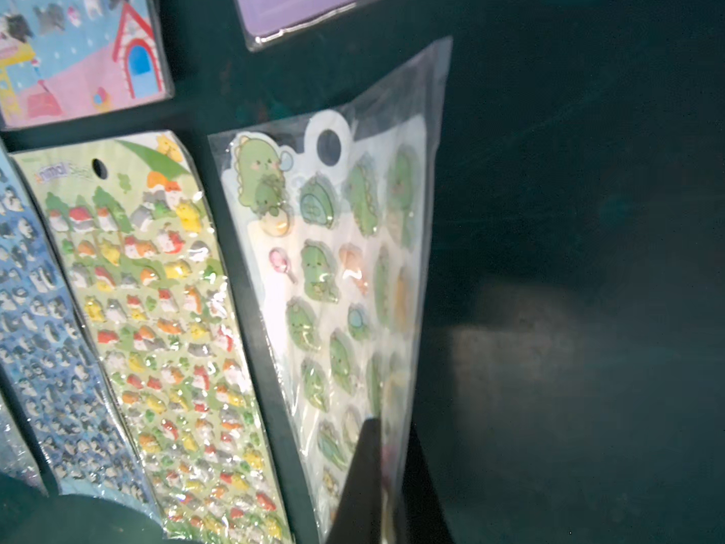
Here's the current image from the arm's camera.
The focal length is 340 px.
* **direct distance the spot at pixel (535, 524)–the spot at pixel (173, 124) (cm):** 18.9
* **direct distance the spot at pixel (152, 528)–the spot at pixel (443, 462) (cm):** 21.4
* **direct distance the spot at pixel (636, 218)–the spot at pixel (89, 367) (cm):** 24.8
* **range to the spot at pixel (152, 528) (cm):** 23.7
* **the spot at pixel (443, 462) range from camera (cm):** 13.5
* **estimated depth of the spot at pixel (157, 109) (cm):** 11.9
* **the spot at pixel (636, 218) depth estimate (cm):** 8.5
